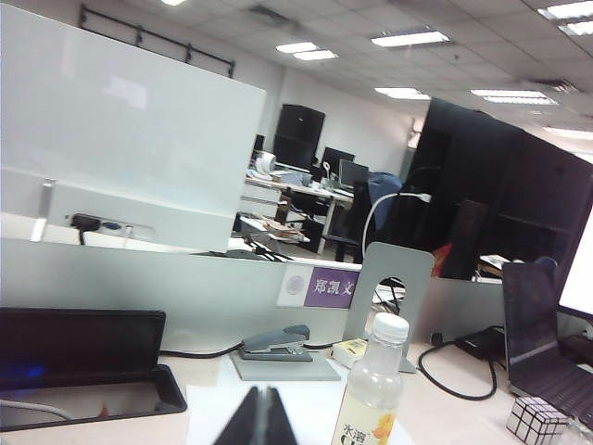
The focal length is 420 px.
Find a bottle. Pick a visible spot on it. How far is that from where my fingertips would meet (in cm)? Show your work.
Where the fingertips would meet: pixel (263, 392), depth ≈ 9.5 cm
Bottle: pixel (372, 398), depth ≈ 46.8 cm
Forward = object depth - fingertip depth = 46.8 - 9.5 = 37.3 cm
Right of the fingertips ≈ 8.4 cm
Down from the fingertips ≈ 15.6 cm
Distance = sqrt(forward^2 + right^2 + down^2) = sqrt(37.3^2 + 8.4^2 + 15.6^2) = 41.3 cm
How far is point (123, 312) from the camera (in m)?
0.580
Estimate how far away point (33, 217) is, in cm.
69.2
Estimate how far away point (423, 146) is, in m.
1.089
